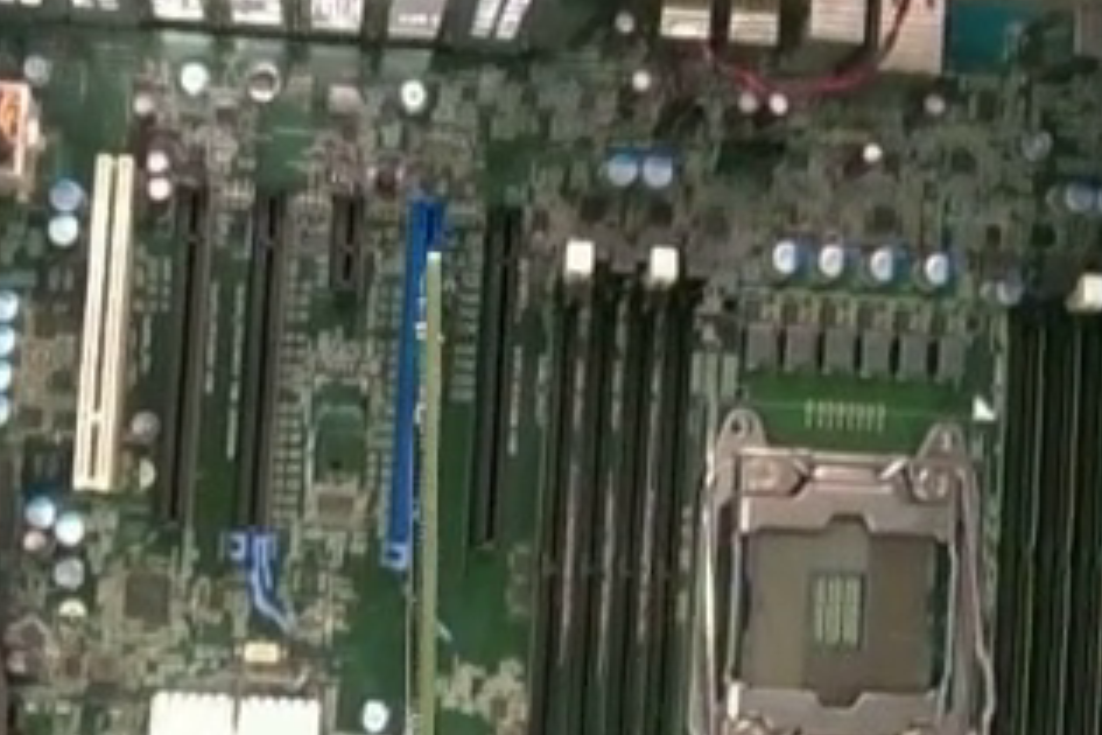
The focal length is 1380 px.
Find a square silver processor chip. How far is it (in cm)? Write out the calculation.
Position in the image: (841, 624)
Opposite edges: (699, 601), (982, 616)
Span in pixels = √((982 − 699)² + (616 − 601)²) = 283 px
Actual span ≈ 7.8 cm
Distance from the camera = focal length × actual span / span in pixels = 1380 × 7.8 / 283 = 38.0 cm
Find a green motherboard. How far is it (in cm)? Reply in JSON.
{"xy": [292, 589], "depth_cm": 36.5}
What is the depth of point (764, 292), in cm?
37.1
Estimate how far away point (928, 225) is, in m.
0.374
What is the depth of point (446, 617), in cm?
36.6
